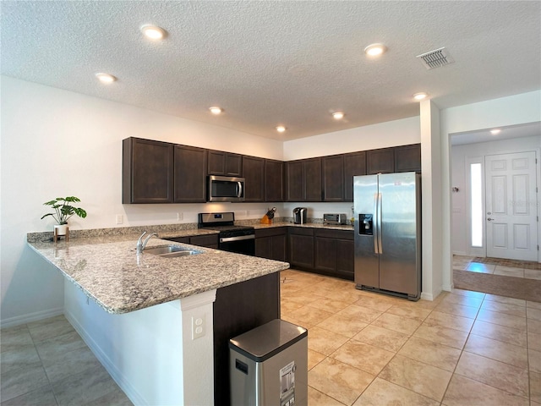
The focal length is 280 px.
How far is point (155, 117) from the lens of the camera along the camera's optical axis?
4062 millimetres

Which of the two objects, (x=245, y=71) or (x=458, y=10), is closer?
(x=458, y=10)

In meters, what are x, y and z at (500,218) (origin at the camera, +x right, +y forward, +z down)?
(4.96, 6.04, 0.34)

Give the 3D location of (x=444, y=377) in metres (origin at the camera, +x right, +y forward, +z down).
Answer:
(1.29, 2.08, 1.29)

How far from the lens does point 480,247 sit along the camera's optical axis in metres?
6.33

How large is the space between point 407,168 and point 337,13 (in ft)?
9.40

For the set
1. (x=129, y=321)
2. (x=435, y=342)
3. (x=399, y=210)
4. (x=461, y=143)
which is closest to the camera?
(x=129, y=321)

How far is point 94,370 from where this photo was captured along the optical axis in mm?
2232

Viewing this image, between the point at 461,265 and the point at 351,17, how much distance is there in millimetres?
5483

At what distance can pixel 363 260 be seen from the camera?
4086 millimetres

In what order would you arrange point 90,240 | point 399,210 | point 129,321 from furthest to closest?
1. point 399,210
2. point 90,240
3. point 129,321

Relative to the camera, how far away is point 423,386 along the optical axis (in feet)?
6.52

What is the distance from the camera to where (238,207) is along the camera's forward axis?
5.22 metres

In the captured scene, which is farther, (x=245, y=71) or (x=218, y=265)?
(x=245, y=71)

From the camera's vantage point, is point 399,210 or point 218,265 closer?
point 218,265

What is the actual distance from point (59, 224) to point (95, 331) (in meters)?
1.44

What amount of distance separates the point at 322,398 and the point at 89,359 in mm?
1961

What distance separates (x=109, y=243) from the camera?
2.93 m

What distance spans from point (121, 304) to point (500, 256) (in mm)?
7518

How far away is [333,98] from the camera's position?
141 inches

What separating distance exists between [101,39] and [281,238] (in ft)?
12.7

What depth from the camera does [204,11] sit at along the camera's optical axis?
1.94 meters

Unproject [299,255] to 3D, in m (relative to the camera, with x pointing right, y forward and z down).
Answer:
(0.54, 5.16, 0.96)
